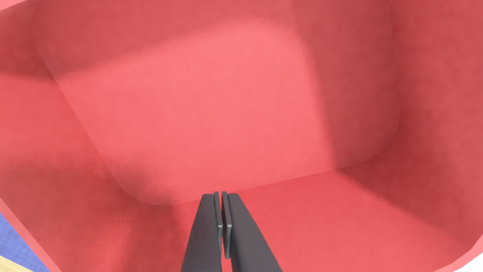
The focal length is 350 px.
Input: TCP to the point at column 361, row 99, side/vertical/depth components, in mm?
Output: 79 mm to the right, 2 mm up and 76 mm forward.
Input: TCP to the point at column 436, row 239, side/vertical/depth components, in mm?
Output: 91 mm to the right, 34 mm down and 17 mm forward.
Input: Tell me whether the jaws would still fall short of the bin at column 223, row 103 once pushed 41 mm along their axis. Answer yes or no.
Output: Yes.
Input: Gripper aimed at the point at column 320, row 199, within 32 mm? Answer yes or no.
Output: No.
